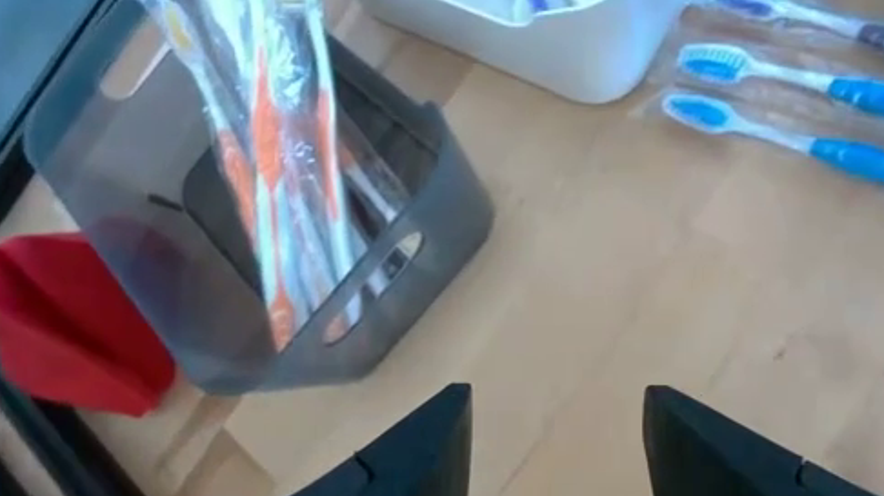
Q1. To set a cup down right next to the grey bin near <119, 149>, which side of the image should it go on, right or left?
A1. left

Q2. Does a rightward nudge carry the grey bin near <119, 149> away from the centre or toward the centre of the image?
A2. toward the centre

